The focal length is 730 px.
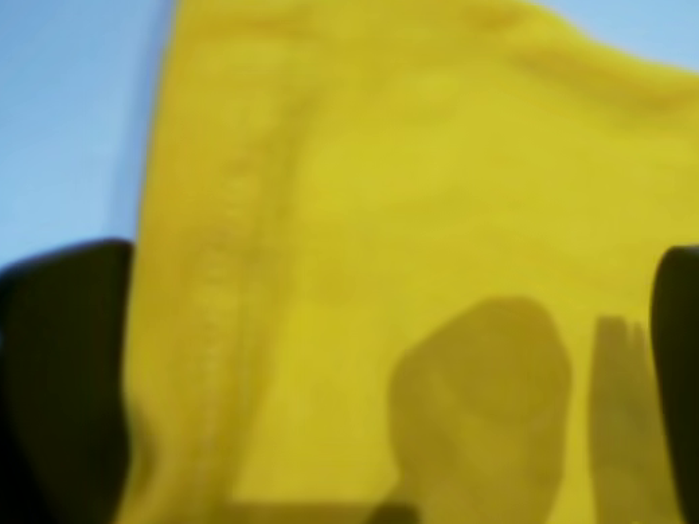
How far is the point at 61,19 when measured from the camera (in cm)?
13.2

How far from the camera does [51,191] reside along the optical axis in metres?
0.124

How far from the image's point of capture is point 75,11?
0.133 metres

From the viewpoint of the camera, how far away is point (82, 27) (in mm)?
132

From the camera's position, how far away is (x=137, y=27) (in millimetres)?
134
